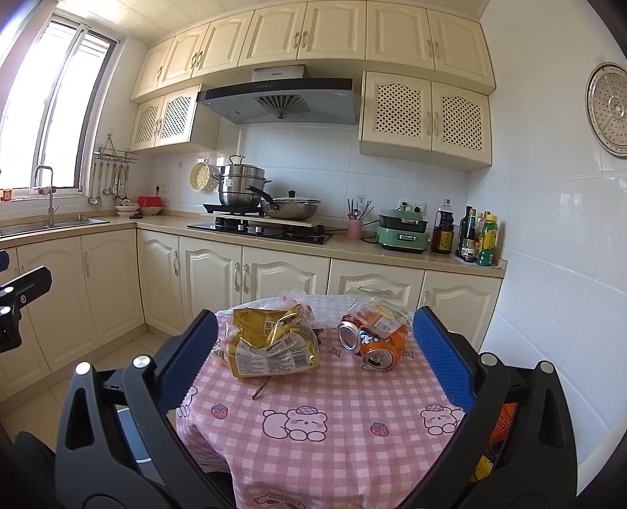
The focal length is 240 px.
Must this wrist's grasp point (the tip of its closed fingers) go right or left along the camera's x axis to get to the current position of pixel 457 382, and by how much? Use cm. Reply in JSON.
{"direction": "right", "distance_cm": 5.2}

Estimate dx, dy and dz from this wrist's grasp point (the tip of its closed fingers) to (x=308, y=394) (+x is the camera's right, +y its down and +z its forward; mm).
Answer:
(-10, 181, 165)

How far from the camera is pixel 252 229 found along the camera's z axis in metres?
1.199

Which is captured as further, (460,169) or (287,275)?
(460,169)

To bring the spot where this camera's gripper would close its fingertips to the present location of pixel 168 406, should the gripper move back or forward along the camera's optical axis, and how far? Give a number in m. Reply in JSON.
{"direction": "back", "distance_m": 0.071}

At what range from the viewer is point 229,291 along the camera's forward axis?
112.9 cm

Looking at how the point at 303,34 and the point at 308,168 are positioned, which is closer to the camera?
the point at 303,34

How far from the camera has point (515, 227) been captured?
0.801 meters

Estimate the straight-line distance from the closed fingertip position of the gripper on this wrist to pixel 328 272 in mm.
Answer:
893

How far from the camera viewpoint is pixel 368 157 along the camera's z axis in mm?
1468

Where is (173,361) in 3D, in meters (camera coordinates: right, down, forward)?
(-0.052, 0.044, 0.069)

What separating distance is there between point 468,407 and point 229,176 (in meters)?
1.418

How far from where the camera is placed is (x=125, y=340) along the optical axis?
1125 millimetres

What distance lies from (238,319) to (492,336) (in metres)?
1.115

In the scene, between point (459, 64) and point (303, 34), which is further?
point (303, 34)

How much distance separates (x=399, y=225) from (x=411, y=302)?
348mm

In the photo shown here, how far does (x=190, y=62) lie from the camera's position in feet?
3.857

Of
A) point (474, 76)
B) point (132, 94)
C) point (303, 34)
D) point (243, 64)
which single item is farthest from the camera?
point (132, 94)

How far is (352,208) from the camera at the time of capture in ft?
4.730

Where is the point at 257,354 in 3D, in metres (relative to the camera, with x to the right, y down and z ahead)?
(-0.083, 0.162, 0.314)

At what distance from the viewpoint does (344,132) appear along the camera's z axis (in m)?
1.481

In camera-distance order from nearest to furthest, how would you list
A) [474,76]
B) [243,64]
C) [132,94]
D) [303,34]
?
[474,76] < [303,34] < [243,64] < [132,94]

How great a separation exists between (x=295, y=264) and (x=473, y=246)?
0.844 metres

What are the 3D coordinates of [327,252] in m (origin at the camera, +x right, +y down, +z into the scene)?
(0.050, 0.045, 1.004)

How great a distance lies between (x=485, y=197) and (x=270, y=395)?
4.589 ft

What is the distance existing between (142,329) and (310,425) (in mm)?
1662

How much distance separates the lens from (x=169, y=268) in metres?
1.200
